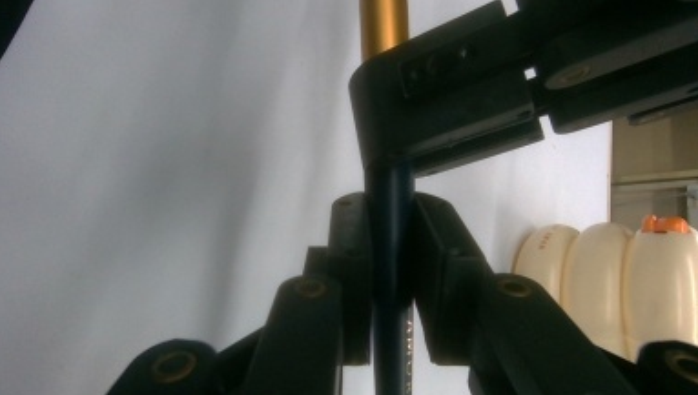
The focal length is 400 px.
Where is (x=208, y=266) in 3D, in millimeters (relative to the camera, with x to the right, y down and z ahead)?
(-44, 22, 126)

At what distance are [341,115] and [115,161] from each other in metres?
0.089

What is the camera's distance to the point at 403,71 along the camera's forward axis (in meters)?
0.071

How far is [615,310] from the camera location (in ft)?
0.714

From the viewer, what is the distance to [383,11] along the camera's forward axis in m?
0.085

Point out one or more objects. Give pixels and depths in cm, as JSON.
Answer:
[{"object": "holder", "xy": [604, 283], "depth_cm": 22.3}]

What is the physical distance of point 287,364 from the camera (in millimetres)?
52

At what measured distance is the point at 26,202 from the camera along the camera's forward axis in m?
0.095

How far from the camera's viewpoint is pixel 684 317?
0.197m

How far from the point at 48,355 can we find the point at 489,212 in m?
0.228

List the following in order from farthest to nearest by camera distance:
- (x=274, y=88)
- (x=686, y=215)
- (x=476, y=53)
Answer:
(x=686, y=215), (x=274, y=88), (x=476, y=53)

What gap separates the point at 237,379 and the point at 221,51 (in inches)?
4.20

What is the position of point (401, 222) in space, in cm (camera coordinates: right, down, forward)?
(1.2, 0.6, 8.8)

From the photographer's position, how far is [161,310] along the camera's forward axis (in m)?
0.115

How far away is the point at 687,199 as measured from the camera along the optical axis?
4.366 ft

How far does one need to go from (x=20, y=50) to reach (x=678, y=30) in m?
0.137

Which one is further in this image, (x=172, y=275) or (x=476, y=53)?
(x=172, y=275)

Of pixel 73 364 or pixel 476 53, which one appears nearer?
pixel 476 53
